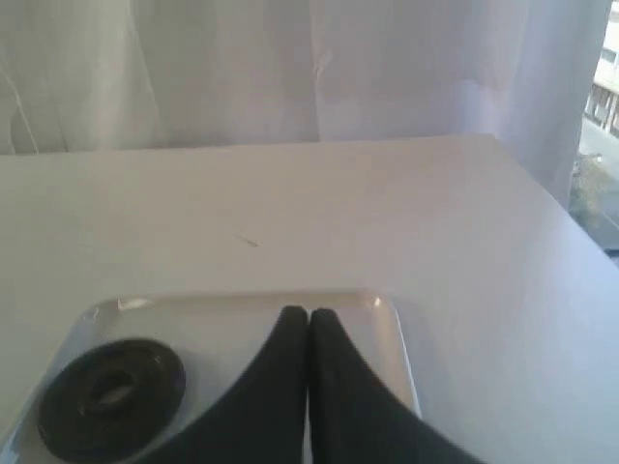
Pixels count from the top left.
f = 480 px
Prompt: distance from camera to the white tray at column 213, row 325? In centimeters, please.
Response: About 39.1 cm

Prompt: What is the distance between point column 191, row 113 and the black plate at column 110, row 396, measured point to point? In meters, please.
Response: About 0.473 m

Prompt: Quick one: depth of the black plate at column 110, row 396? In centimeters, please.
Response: About 32.5 cm

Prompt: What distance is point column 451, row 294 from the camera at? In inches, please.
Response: About 15.8 in

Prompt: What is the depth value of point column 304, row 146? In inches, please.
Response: About 28.7 in

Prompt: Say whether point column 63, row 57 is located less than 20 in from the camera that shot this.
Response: No

